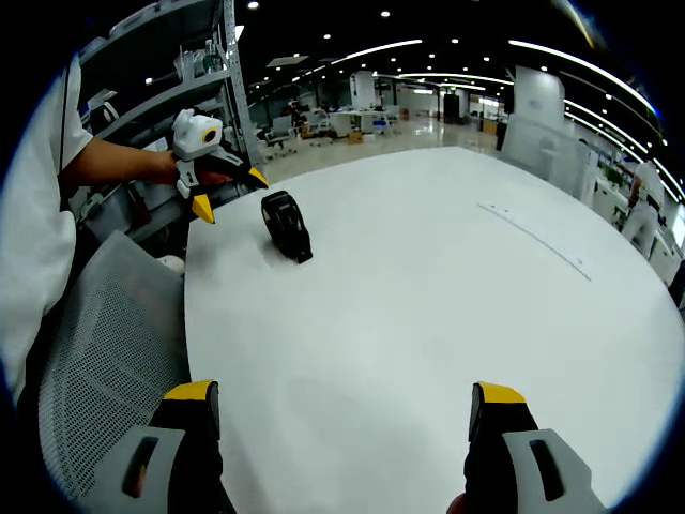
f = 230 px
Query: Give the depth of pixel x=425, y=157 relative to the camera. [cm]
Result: 63.8 cm
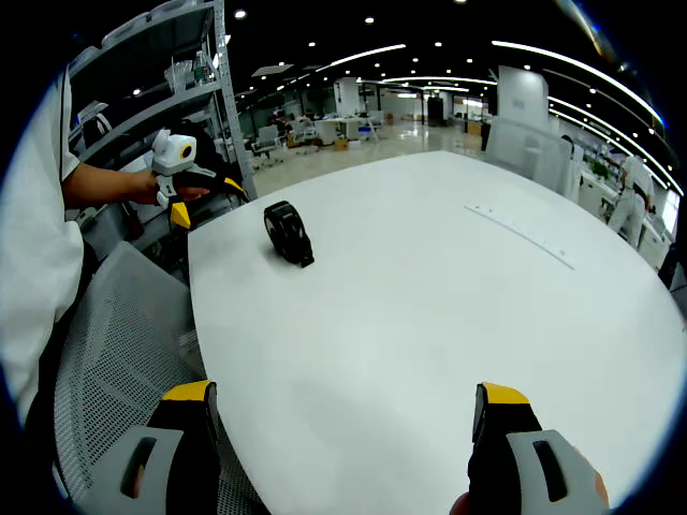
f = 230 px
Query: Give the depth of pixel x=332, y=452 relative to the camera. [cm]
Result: 14.8 cm
